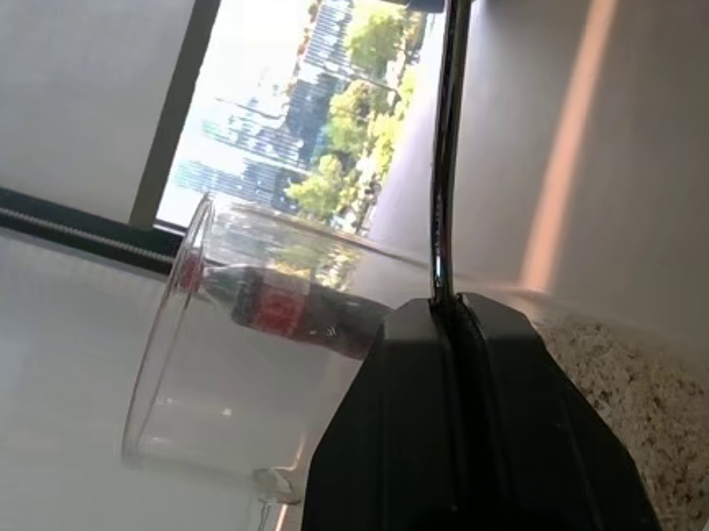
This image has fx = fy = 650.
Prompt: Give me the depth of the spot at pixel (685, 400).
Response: 139 mm

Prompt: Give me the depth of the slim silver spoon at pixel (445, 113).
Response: 93 mm

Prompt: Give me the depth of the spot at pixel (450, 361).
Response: 77 mm

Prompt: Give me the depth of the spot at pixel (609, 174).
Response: 222 mm

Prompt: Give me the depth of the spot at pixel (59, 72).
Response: 760 mm

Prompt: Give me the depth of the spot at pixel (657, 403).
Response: 139 mm

